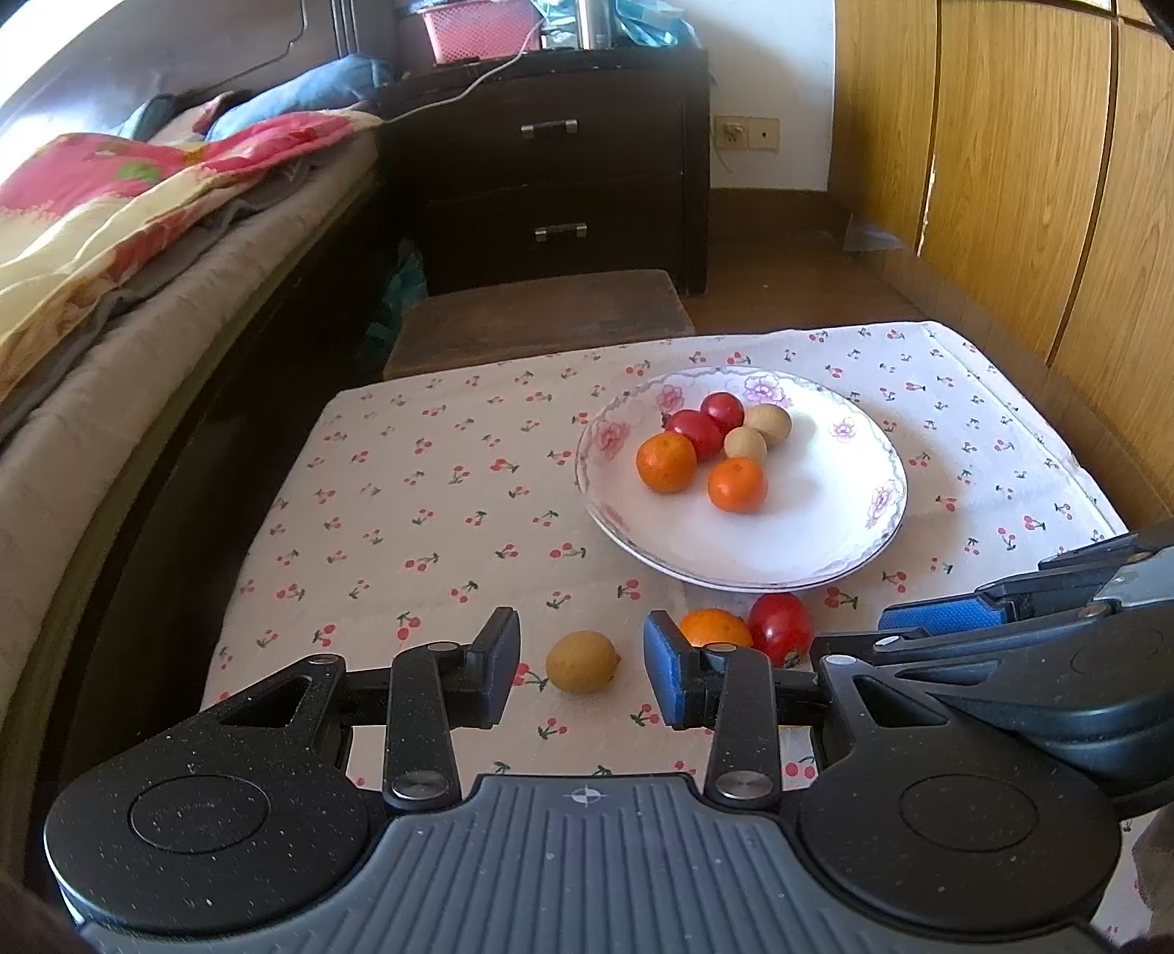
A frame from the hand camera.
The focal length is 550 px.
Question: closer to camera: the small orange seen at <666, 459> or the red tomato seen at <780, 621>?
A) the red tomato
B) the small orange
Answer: A

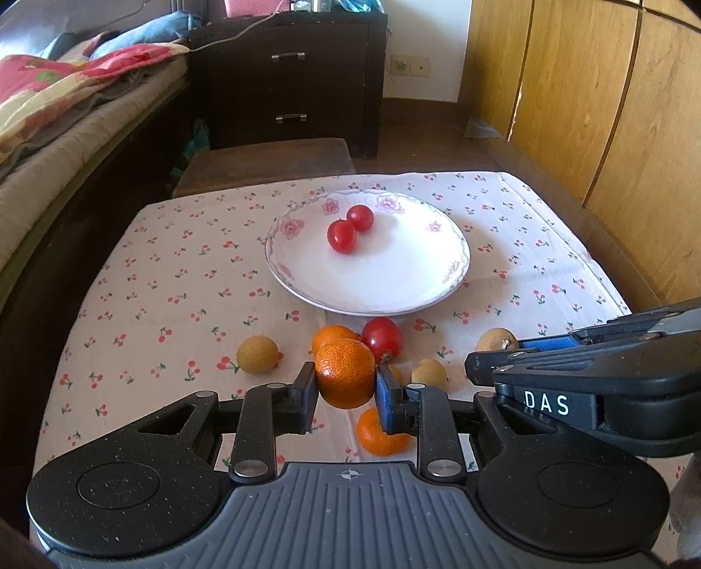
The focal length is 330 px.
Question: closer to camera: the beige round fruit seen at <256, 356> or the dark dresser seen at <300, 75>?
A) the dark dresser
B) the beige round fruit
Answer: B

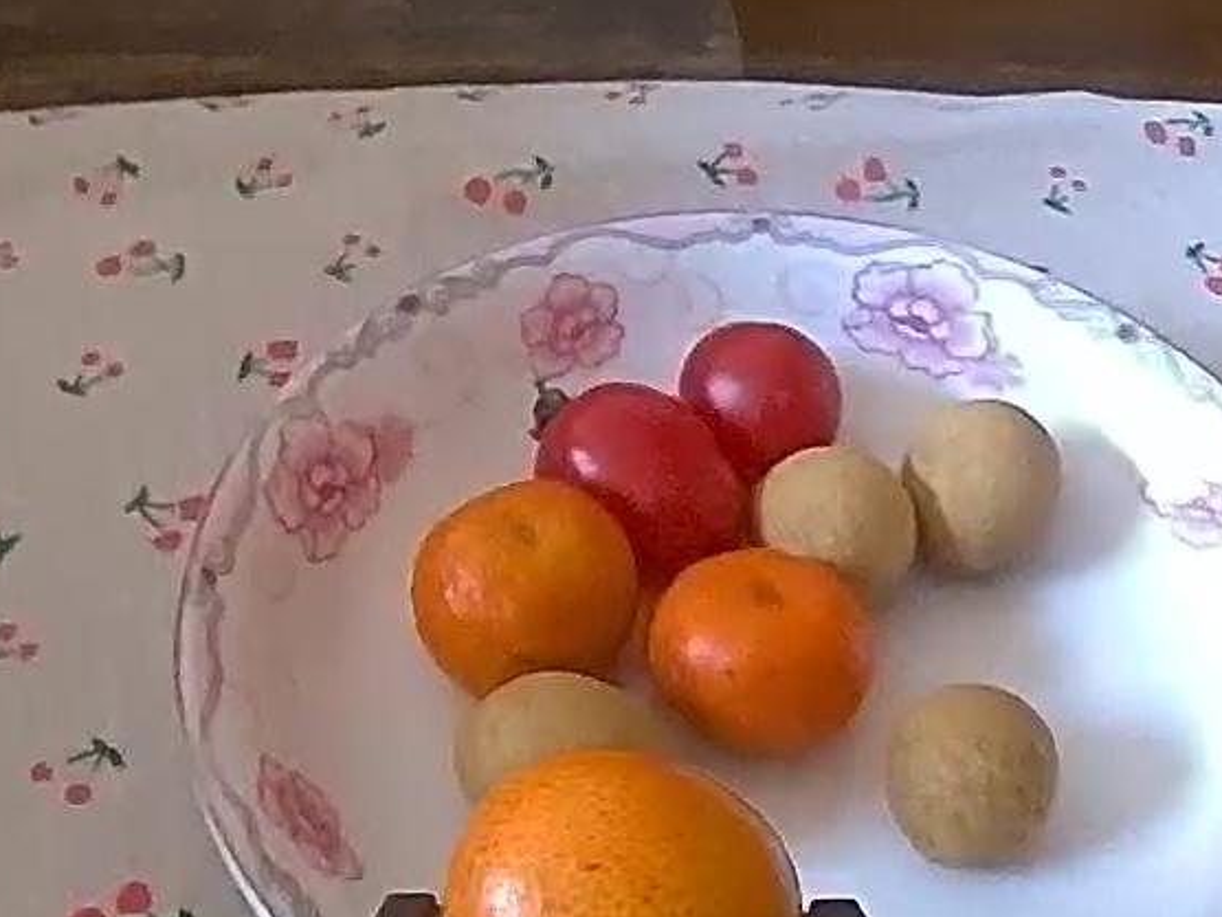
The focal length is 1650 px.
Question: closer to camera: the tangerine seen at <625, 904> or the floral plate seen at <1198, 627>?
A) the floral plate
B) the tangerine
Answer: B

